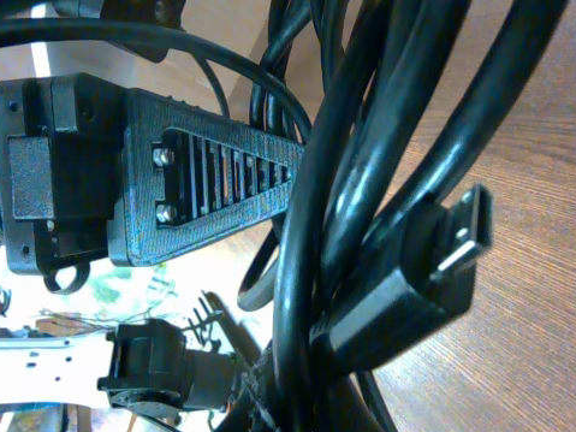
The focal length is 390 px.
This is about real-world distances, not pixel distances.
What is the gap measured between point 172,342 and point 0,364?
0.148 metres

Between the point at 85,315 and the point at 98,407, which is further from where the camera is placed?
the point at 85,315

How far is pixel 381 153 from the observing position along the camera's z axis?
0.072 metres

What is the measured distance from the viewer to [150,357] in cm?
39.6

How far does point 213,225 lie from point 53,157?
0.185 feet

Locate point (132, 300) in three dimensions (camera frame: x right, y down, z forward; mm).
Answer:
(-1020, 556, 2624)

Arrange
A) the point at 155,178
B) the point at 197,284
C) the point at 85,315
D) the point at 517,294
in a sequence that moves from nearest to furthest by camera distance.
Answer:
the point at 155,178 → the point at 517,294 → the point at 197,284 → the point at 85,315

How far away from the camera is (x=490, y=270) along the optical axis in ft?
0.973

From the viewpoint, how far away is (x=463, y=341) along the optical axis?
0.965 ft

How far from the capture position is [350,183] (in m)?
0.075

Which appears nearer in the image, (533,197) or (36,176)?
(36,176)

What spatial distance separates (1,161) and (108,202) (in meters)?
0.034

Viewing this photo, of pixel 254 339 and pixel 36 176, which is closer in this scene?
pixel 36 176

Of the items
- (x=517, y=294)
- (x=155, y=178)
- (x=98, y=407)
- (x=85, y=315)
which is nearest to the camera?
(x=155, y=178)

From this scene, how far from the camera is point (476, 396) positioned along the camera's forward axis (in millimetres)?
273

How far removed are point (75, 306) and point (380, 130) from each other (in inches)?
111.06

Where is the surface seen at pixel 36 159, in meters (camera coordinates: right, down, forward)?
(-0.079, -0.018, 0.127)

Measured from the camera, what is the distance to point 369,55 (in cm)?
7.7

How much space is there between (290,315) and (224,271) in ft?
1.922

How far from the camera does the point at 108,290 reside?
255.8 cm

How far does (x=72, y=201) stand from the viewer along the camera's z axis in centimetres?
13.4

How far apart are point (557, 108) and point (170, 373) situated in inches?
16.73

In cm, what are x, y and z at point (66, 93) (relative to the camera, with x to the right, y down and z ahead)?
(-7.0, -3.9, 12.6)
